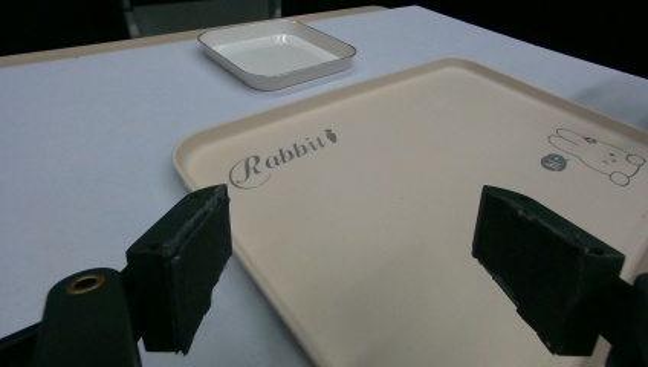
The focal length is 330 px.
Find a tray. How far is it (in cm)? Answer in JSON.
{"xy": [277, 54], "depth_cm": 42.6}
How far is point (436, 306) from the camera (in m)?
0.178
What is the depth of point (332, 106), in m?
0.328
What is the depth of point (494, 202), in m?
0.089
